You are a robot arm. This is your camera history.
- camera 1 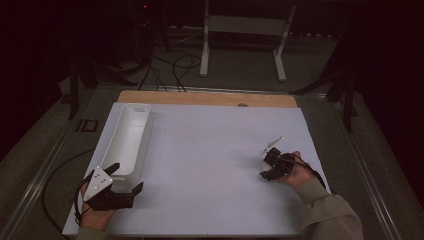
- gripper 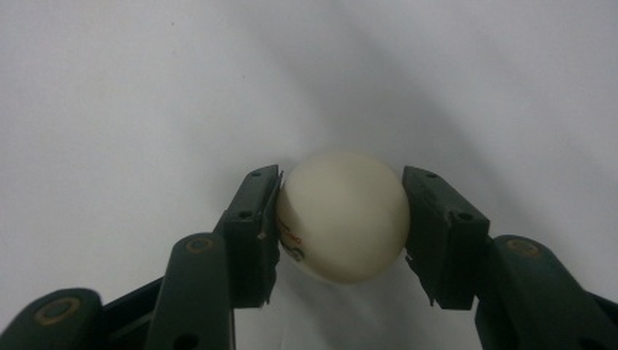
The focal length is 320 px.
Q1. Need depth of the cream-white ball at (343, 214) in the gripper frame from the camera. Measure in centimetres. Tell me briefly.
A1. It's roughly 7.2cm from the lens.

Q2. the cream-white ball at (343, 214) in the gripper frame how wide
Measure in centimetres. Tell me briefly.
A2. Around 3.3cm, I'd say.

